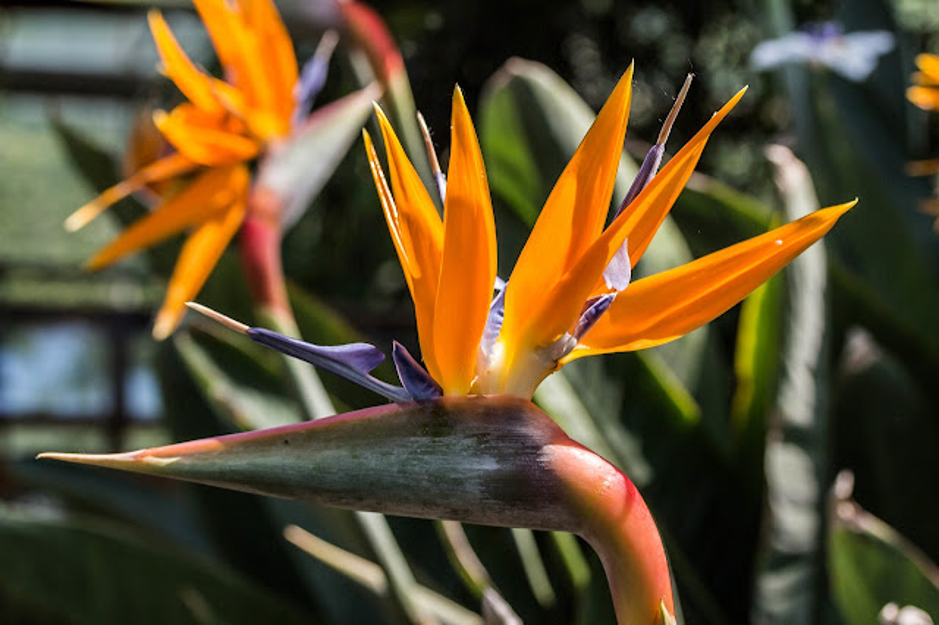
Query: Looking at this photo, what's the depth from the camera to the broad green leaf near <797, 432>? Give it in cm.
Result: The broad green leaf near <797, 432> sits 77.5 cm from the camera.
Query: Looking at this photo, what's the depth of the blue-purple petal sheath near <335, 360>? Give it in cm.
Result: The blue-purple petal sheath near <335, 360> sits 49.1 cm from the camera.
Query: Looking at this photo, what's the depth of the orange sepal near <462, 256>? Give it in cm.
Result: The orange sepal near <462, 256> sits 49.2 cm from the camera.
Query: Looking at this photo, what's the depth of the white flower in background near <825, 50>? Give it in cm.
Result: The white flower in background near <825, 50> sits 94.2 cm from the camera.
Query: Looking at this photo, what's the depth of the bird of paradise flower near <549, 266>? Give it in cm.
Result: The bird of paradise flower near <549, 266> sits 50.0 cm from the camera.
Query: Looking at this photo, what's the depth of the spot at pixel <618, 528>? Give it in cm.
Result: The spot at pixel <618, 528> sits 47.8 cm from the camera.
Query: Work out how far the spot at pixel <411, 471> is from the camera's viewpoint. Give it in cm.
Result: The spot at pixel <411, 471> lies at roughly 46.5 cm from the camera.
